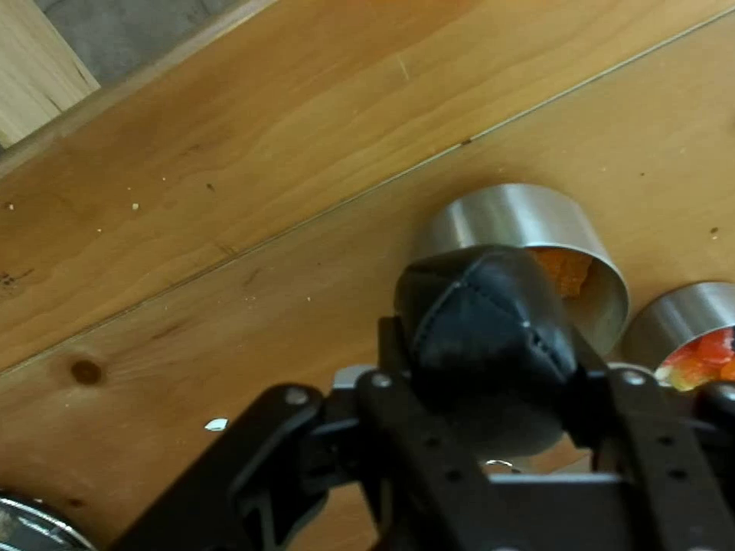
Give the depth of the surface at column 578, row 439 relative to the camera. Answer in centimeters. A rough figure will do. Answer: The depth is 14 cm.
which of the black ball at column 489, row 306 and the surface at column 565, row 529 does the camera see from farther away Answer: It would be the black ball at column 489, row 306.
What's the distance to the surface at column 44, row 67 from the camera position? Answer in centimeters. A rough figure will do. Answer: The camera is 44 cm from the surface at column 44, row 67.
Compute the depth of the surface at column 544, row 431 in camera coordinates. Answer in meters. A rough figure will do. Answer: 0.14 m or so.
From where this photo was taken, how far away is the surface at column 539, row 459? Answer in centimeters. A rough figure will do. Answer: The depth is 34 cm.
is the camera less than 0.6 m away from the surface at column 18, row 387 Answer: yes
